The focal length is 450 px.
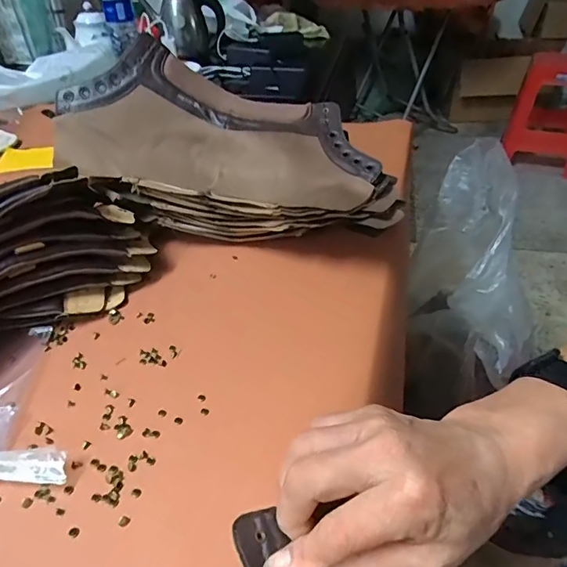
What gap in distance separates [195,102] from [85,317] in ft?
0.789

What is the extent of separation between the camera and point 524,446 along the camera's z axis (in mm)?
236

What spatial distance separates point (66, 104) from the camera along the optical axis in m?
0.444

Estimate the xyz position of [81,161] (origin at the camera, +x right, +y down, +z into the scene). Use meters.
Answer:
(-0.195, -0.118, 0.439)

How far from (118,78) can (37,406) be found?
1.017 feet

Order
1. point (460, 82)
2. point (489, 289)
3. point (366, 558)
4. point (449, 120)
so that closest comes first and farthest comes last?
point (366, 558) → point (489, 289) → point (460, 82) → point (449, 120)

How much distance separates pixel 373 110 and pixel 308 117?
1.638 m

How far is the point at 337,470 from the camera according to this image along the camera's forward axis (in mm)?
210

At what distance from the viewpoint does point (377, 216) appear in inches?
16.10

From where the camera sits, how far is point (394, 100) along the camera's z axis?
197.2 cm

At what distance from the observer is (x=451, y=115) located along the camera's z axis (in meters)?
1.821

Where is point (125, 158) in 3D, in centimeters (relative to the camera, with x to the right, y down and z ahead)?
(-15.6, -12.4, 45.1)

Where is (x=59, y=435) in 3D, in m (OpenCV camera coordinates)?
(-0.160, 0.109, 0.326)

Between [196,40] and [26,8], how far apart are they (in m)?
0.390

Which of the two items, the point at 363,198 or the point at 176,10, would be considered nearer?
the point at 363,198

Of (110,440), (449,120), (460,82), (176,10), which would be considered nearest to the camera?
(110,440)

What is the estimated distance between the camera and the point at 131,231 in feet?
1.503

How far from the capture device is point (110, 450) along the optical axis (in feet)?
1.027

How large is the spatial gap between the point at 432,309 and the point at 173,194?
0.602 meters

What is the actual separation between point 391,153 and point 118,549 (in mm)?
621

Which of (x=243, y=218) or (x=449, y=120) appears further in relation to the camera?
(x=449, y=120)

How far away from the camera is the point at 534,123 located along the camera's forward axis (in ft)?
5.251

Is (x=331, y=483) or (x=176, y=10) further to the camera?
(x=176, y=10)
